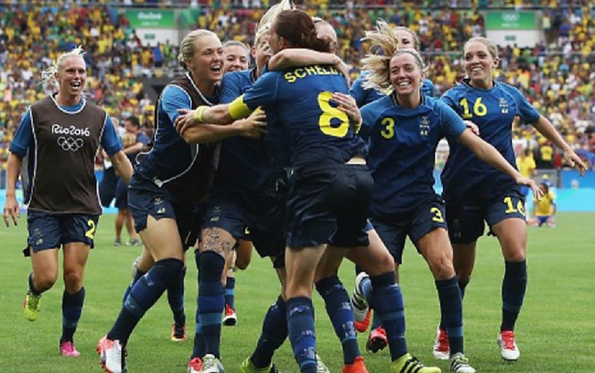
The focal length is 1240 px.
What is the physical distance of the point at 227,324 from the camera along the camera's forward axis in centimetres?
1134

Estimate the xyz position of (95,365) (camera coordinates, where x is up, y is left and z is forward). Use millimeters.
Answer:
(-1286, 1454, 8906)

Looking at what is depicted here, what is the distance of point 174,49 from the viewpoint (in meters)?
48.8

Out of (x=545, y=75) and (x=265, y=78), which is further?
(x=545, y=75)

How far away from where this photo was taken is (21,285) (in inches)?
601

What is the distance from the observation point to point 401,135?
8.64 m

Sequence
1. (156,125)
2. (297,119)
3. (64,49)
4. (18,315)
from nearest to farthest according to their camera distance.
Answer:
(297,119) < (156,125) < (18,315) < (64,49)

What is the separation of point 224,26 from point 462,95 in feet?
138

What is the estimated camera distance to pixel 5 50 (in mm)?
47656

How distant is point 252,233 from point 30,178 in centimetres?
231

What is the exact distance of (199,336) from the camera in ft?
26.5

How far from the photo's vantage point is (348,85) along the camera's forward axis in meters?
7.50

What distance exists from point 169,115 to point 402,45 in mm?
2300

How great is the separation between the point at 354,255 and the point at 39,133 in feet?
9.72

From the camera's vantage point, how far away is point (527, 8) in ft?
177

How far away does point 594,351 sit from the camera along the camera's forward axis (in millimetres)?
9352

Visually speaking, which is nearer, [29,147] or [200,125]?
[200,125]

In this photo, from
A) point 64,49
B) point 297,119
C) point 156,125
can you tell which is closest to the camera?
point 297,119

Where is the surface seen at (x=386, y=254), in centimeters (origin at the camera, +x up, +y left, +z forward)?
(-44, -58, 803)

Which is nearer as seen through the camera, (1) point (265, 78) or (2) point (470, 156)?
(1) point (265, 78)

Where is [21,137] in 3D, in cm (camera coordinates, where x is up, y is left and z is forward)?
(39, 215, 963)

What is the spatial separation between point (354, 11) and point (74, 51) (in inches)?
1748

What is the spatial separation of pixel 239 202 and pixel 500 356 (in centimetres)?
245
